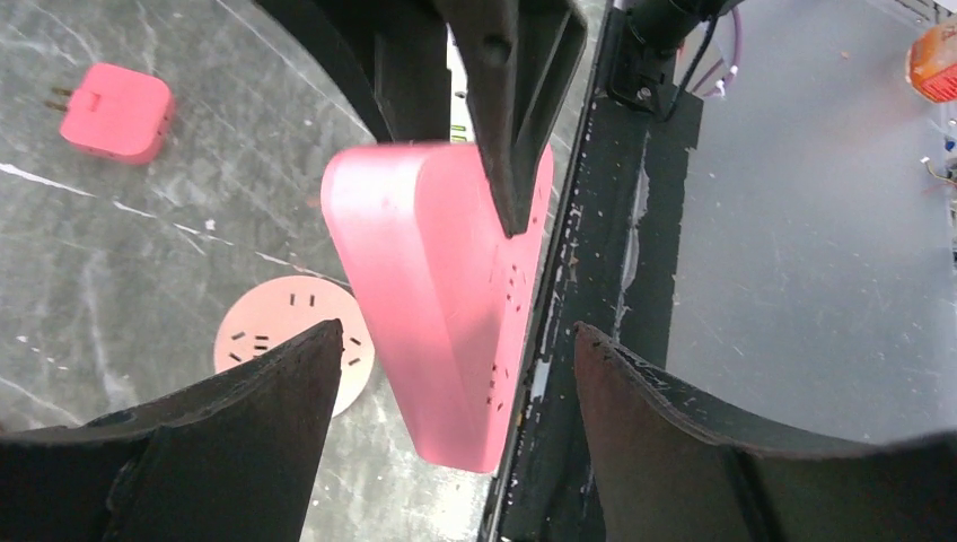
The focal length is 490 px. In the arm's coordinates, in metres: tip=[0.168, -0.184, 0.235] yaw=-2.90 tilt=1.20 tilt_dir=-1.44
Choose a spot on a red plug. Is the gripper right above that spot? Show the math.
Red plug: at (121, 104)
Going straight down, the gripper lands at: (457, 331)
Offset right in the image ~ -0.198 m
Offset up in the image ~ 0.184 m
Image right, in the arm's axes = (cos(yaw), sin(yaw)) = (cos(-2.90), sin(-2.90)) = (-0.971, -0.239)
Image up, in the arm's axes = (-sin(yaw), cos(yaw)) = (0.239, -0.971)
Move = offset right * image right + offset up * image up = -0.198 * (-0.971, -0.239) + 0.184 * (0.239, -0.971) = (0.236, -0.131) m
Goal = tip + move = (0.168, -0.184) + (0.236, -0.131) = (0.404, -0.315) m
Length of the move = sqrt(0.236**2 + (-0.131)**2) = 0.270 m
Lined up (within 0.02 m)? 0.270 >= 0.02, so no
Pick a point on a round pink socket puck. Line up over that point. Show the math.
Round pink socket puck: at (290, 302)
Going straight down, the gripper lands at: (457, 331)
Offset right in the image ~ -0.068 m
Offset up in the image ~ 0.050 m
Image right, in the arm's axes = (cos(yaw), sin(yaw)) = (cos(-2.90), sin(-2.90)) = (-0.971, -0.239)
Image up, in the arm's axes = (-sin(yaw), cos(yaw)) = (0.239, -0.971)
Move = offset right * image right + offset up * image up = -0.068 * (-0.971, -0.239) + 0.050 * (0.239, -0.971) = (0.078, -0.032) m
Goal = tip + move = (0.168, -0.184) + (0.078, -0.032) = (0.246, -0.216) m
Length of the move = sqrt(0.078**2 + (-0.032)**2) = 0.084 m
Lined up already (within 0.02 m)? 0.084 >= 0.02, so no
